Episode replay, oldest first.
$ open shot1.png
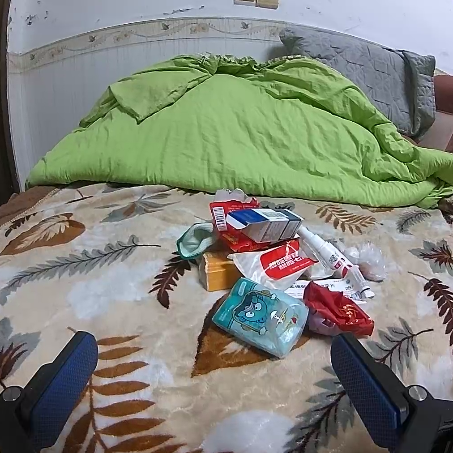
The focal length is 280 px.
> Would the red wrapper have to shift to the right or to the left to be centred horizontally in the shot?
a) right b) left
b
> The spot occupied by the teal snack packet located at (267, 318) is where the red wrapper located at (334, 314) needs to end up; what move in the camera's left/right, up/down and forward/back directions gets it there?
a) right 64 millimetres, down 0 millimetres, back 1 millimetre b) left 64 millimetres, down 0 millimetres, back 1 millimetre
b
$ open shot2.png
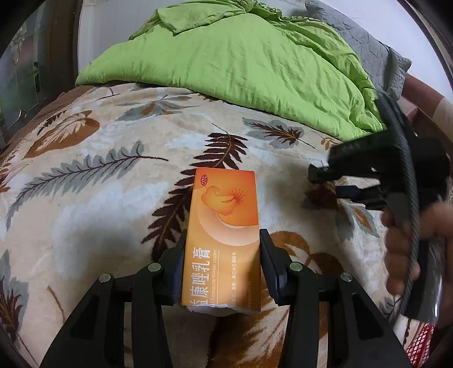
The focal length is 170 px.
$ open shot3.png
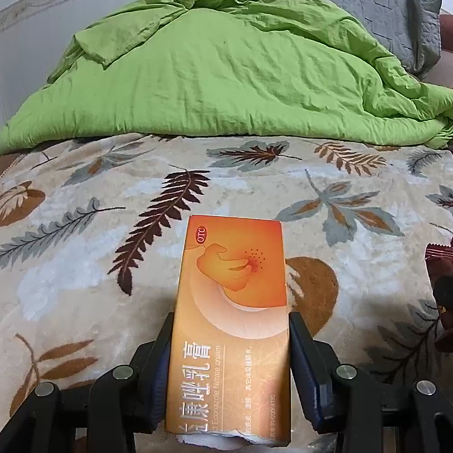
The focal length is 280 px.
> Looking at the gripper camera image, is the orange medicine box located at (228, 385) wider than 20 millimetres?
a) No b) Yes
b
